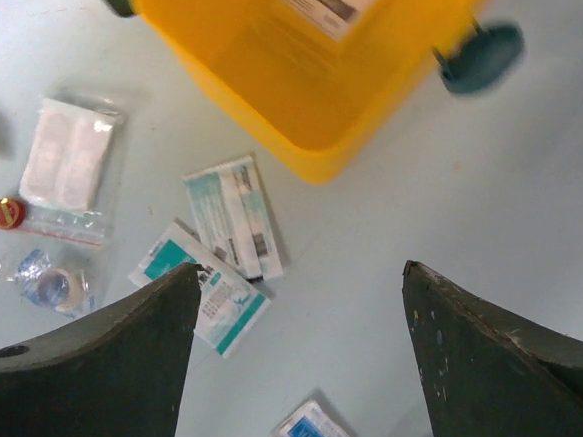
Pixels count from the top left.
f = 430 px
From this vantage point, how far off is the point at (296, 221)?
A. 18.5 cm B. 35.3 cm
B.
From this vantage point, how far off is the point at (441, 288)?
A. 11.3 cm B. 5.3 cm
A.
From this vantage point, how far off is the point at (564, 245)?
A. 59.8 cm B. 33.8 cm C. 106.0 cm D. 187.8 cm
B.
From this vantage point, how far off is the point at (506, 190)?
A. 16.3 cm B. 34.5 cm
B.
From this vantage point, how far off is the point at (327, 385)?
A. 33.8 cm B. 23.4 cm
A.
